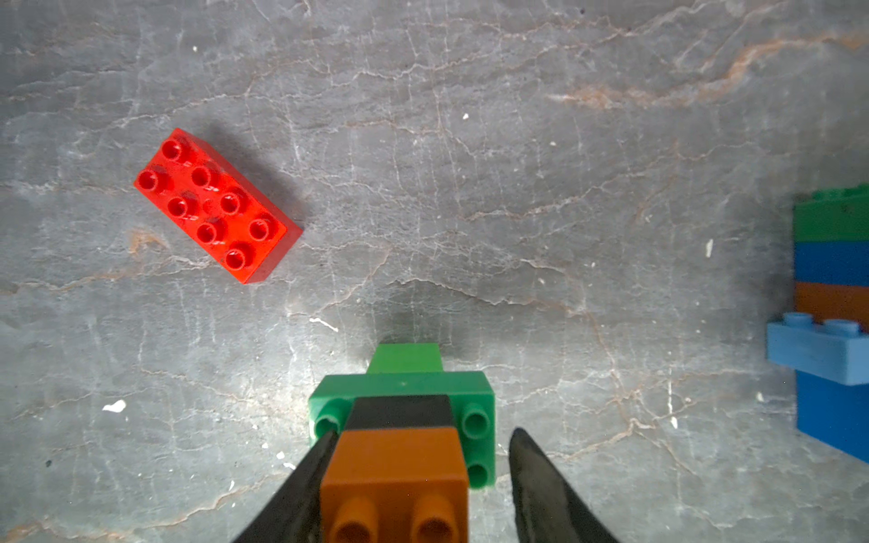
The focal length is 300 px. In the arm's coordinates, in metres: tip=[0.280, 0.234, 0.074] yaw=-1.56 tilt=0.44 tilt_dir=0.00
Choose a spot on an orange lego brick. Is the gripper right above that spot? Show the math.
Orange lego brick: pixel (393, 487)
Where the gripper would land: (427, 443)
Offset right in the picture: about -0.008 m
Offset up in the picture: about 0.007 m, after correcting for the viewing angle (in raw pixels, the point is below the landing spot)
Picture right, in the arm's axes = (cos(yaw), sin(yaw)) = (cos(-1.56), sin(-1.56)) = (0.011, -1.000)
Picture up, in the arm's axes = (-sin(yaw), cos(yaw)) = (1.000, 0.011)
Move = offset right * picture right + offset up * picture up = -0.008 * (0.011, -1.000) + 0.007 * (1.000, 0.011) = (0.007, 0.008) m
New position = tip + move = (0.280, 0.234) + (0.007, 0.008) = (0.287, 0.242) m
Distance to move = sqrt(0.007^2 + 0.008^2) = 0.011 m
Lined up (within 0.02 m)? 0.011 < 0.02, so yes
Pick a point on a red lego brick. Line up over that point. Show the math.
Red lego brick: pixel (188, 182)
Where the gripper would land: (427, 443)
Offset right in the picture: about -0.108 m
Offset up in the picture: about 0.086 m
Picture right, in the arm's axes = (cos(yaw), sin(yaw)) = (cos(-1.56), sin(-1.56)) = (0.011, -1.000)
Picture up, in the arm's axes = (-sin(yaw), cos(yaw)) = (1.000, 0.011)
Move = offset right * picture right + offset up * picture up = -0.108 * (0.011, -1.000) + 0.086 * (1.000, 0.011) = (0.085, 0.109) m
New position = tip + move = (0.280, 0.234) + (0.085, 0.109) = (0.365, 0.343) m
Distance to move = sqrt(0.085^2 + 0.109^2) = 0.138 m
Lined up to begin with (within 0.02 m)? 0.138 >= 0.02, so no
